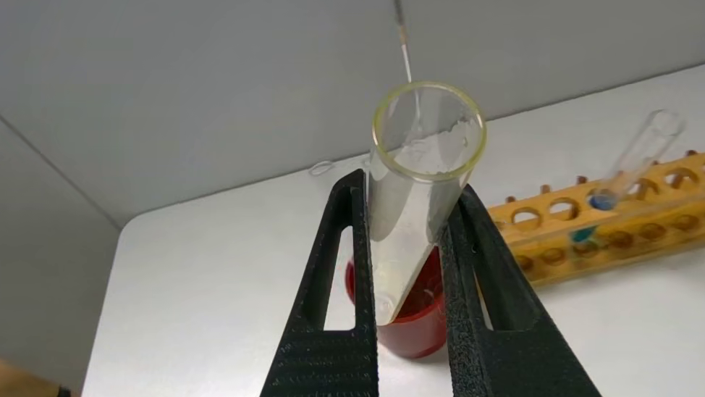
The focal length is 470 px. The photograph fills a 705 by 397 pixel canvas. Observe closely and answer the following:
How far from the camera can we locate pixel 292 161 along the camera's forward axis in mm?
559

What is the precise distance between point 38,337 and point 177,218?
1.500ft

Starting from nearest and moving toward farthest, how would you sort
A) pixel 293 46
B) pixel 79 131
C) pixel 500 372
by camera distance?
pixel 500 372
pixel 293 46
pixel 79 131

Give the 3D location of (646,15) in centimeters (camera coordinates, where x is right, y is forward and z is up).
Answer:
(29.6, 46.4, 18.4)

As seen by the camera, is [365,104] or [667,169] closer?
[667,169]

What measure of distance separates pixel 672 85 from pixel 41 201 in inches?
29.33

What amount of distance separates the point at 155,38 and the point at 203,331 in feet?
0.925

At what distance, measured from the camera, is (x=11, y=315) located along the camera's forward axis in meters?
0.746

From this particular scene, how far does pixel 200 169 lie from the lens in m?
0.553

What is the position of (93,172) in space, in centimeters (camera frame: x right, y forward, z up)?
(-29.8, 54.0, 3.0)

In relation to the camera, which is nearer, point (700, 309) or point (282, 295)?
point (700, 309)

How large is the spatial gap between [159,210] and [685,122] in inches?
23.86

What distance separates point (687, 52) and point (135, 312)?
66.5cm

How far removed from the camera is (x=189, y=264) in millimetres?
524

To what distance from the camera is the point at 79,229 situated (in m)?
0.613

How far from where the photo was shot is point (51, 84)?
44.9cm

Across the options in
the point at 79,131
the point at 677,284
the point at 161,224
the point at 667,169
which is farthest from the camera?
the point at 161,224

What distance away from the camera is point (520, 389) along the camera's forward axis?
69 millimetres

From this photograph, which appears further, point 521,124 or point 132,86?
point 521,124

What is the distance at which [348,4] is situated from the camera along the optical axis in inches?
16.58

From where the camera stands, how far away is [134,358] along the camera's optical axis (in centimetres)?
46.7

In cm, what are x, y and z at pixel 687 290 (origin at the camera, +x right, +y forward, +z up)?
(27.3, 37.2, -7.5)

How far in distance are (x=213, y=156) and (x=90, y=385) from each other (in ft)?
0.872
